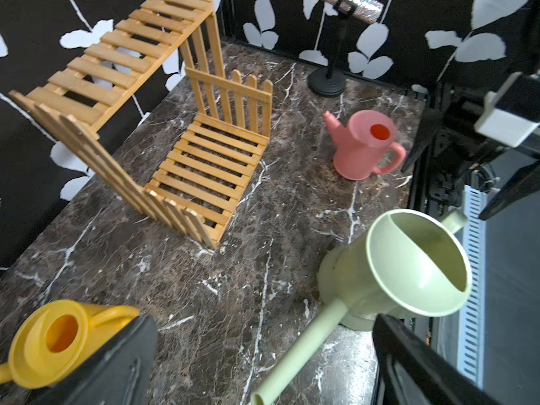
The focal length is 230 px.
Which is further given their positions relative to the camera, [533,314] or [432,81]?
[432,81]

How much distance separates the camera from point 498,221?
1.668ft

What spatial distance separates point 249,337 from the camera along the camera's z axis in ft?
1.332

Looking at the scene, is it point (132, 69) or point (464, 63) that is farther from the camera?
point (464, 63)

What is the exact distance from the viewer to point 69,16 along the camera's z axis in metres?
0.397

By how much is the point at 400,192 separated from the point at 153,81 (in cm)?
69.5

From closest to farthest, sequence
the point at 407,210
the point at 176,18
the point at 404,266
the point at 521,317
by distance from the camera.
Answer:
the point at 404,266 < the point at 407,210 < the point at 176,18 < the point at 521,317

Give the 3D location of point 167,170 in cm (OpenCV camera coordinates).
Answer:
(-24.2, -7.2, 53.0)

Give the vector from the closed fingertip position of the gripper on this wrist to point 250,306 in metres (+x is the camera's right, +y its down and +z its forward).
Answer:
(-0.034, 0.133, 0.330)

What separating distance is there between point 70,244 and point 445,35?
1.040 metres

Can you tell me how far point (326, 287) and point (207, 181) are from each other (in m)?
0.325

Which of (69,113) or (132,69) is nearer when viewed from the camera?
(69,113)

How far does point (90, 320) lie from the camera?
0.314 m

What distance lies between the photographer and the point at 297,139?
1.961ft

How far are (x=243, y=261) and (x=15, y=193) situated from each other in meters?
0.452

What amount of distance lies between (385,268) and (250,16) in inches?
34.34

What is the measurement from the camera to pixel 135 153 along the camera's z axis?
1.862 feet

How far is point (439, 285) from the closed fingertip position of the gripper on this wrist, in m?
0.234

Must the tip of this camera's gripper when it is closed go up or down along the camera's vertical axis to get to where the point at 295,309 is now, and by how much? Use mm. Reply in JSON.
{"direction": "down", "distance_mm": 137}

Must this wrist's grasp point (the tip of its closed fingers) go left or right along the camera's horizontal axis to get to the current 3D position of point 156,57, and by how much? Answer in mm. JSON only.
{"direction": "left", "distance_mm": 153}

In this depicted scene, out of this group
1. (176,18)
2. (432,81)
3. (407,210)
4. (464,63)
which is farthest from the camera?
(432,81)

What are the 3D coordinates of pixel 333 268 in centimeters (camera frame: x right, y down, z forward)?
(10.5, 10.2, 38.3)

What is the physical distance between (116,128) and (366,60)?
77.2 centimetres

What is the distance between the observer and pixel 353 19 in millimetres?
667

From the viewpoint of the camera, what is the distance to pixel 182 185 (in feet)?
1.678

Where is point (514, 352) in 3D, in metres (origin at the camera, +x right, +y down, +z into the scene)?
(0.412, 0.237, 0.402)

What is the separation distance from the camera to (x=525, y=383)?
385mm
